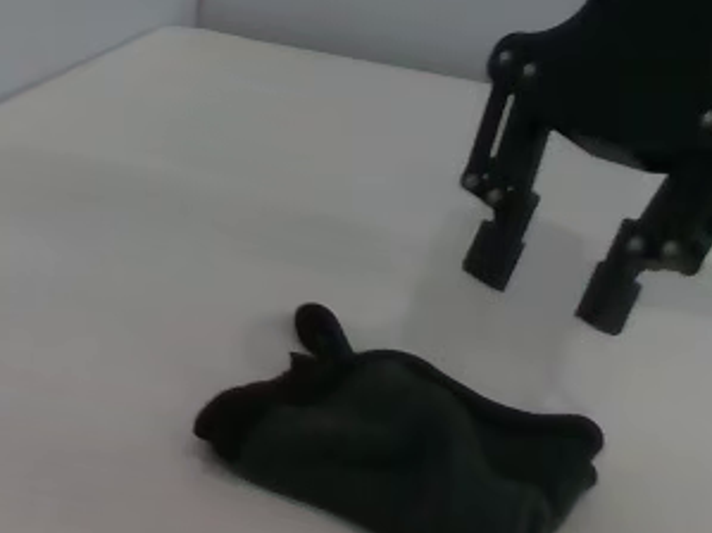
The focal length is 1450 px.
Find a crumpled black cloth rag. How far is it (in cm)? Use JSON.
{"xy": [401, 455], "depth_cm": 45.1}
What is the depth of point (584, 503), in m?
0.484
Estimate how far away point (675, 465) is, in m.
0.511
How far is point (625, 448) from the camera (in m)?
0.520
